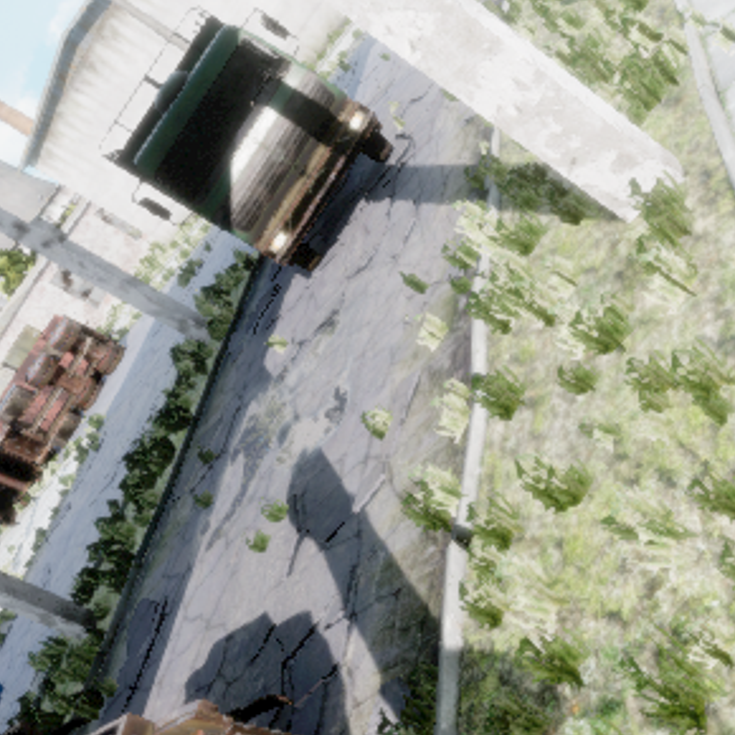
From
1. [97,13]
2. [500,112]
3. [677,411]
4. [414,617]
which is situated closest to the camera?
[677,411]

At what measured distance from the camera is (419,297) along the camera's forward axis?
9.80 meters

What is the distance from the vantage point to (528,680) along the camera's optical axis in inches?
213

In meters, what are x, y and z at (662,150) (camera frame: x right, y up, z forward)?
(2.43, 1.80, 6.40)

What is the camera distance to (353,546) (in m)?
8.28

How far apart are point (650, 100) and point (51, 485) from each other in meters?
28.4

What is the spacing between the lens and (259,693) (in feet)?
27.5

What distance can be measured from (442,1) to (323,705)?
5.75 meters

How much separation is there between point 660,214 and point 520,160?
135 inches

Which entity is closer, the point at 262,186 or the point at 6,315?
the point at 262,186

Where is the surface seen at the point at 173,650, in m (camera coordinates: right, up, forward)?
(-2.45, -3.46, 11.21)

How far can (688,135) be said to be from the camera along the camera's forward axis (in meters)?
6.56

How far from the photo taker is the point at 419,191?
1197cm

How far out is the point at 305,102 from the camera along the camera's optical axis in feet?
40.6

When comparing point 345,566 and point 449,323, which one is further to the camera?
point 449,323

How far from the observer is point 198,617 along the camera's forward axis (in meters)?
11.0

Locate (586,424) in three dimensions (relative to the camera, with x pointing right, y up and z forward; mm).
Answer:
(1601, -369, 6019)

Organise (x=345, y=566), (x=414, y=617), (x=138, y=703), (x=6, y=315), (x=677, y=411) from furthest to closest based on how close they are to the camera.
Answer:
(x=6, y=315) → (x=138, y=703) → (x=345, y=566) → (x=414, y=617) → (x=677, y=411)

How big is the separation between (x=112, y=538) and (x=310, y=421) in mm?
6795

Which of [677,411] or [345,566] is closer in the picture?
[677,411]

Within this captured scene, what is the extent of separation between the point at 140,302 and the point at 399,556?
13.4m

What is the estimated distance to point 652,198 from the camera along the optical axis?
6.08 metres

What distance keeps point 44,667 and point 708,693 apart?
1473 cm
